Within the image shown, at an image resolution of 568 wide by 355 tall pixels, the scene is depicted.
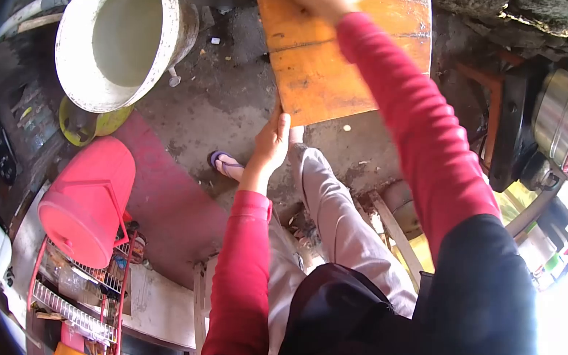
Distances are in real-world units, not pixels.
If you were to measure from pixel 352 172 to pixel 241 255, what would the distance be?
88.8cm

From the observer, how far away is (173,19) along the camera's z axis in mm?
281

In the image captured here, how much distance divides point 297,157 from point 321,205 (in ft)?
0.797

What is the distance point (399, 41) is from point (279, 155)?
0.304 m

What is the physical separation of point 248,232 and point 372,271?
11.05 inches

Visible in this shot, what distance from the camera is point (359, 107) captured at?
0.388 m

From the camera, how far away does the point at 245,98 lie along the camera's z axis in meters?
0.795

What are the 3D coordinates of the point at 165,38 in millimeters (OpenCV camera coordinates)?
(-209, -226, 284)

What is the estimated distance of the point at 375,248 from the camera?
0.472 m

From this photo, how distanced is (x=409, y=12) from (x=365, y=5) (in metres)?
0.090

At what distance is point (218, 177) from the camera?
96.8 cm

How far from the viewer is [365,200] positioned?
1.222 meters

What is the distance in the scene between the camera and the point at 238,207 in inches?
14.50

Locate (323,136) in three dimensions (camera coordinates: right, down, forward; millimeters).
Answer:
(169, -177, 957)

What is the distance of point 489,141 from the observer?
27.21 inches

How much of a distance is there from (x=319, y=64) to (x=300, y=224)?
0.940 metres

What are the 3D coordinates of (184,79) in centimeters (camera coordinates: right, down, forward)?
(-36.6, -34.1, 69.5)

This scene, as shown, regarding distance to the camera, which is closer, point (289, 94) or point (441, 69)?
point (289, 94)

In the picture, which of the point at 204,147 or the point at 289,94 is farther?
the point at 204,147

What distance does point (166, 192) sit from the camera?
974 millimetres
